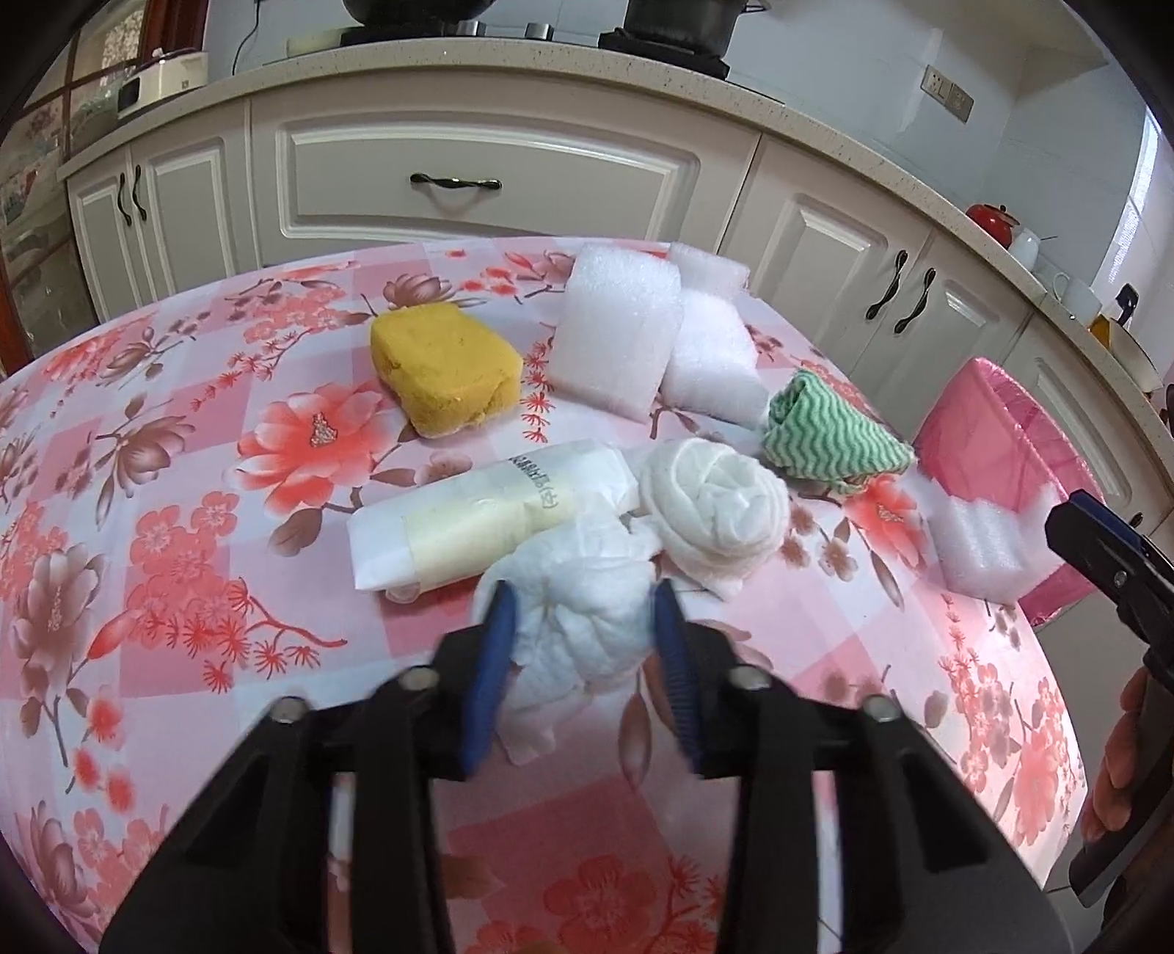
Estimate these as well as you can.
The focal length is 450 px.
Question: Assuming grippers parked at each side edge of the image and the closer one picks things up, will the left gripper pick up the green striped rag?
Answer: no

Question: Explaining to a person looking back at the camera: is the green striped rag on their right or left relative to the yellow sponge?
Answer: left

